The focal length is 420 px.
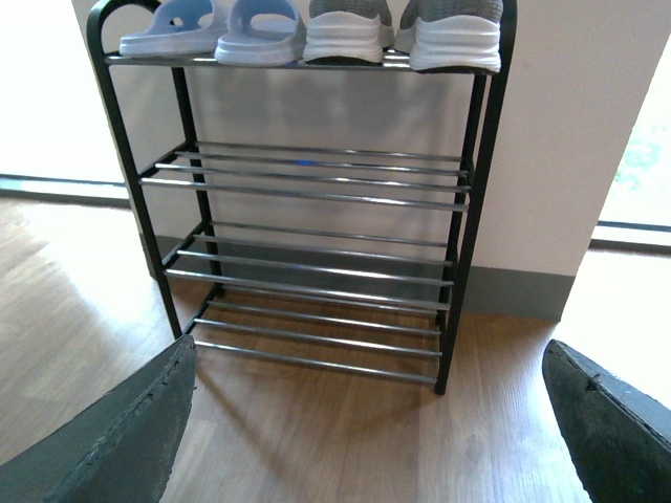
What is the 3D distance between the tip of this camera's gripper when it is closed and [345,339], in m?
0.754

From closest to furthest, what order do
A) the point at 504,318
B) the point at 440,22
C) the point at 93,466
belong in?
the point at 93,466 < the point at 440,22 < the point at 504,318

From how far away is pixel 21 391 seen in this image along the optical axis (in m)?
0.748

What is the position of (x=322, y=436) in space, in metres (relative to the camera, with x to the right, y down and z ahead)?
(-0.021, 0.284, 0.655)

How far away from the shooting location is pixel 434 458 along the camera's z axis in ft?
2.030

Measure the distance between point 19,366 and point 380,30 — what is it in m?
0.878

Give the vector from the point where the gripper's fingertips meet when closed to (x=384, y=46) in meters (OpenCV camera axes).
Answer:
(0.046, -0.256, 0.362)

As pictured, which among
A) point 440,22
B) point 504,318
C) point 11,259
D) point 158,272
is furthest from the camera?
point 11,259

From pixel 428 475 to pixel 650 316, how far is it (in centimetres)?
63.5

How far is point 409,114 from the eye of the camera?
0.688m

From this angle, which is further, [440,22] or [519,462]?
[519,462]

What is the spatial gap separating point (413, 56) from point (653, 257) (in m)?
1.007

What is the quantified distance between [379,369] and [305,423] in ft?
0.555

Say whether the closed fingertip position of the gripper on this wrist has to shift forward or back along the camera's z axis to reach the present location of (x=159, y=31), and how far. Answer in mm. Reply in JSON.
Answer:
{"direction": "forward", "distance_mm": 428}

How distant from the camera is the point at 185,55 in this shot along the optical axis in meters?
0.521

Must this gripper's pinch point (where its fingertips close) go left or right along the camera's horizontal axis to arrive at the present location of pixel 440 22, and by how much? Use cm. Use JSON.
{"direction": "right", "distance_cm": 9.6}

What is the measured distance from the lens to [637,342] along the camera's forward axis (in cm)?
81.7

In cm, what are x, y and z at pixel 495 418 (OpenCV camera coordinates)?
(25.9, 26.4, 67.4)

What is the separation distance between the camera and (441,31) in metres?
0.411

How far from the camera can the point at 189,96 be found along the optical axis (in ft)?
2.440

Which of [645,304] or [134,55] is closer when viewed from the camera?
[134,55]

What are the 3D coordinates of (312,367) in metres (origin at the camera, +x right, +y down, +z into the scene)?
(-0.042, 0.206, 0.774)

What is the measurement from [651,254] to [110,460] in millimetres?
1338

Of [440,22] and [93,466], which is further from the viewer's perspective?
[440,22]

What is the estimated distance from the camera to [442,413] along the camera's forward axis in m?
0.686

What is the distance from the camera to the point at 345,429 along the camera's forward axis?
66.5cm

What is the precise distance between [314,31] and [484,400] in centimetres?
61.6
